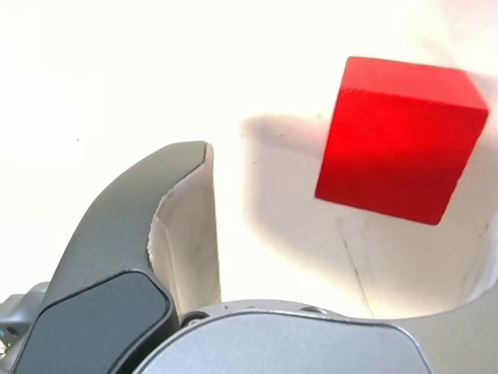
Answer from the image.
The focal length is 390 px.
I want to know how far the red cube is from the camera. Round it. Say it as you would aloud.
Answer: Eleven centimetres.
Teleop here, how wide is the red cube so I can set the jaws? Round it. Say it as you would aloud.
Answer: Four centimetres.
